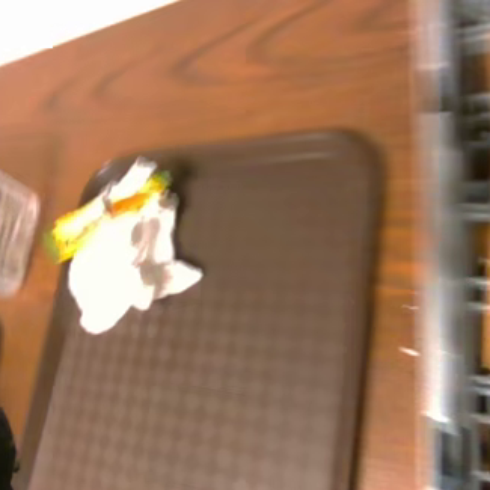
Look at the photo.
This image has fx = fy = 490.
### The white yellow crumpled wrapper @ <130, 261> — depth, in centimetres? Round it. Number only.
41

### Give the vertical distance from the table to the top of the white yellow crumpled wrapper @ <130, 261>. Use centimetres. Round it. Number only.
4

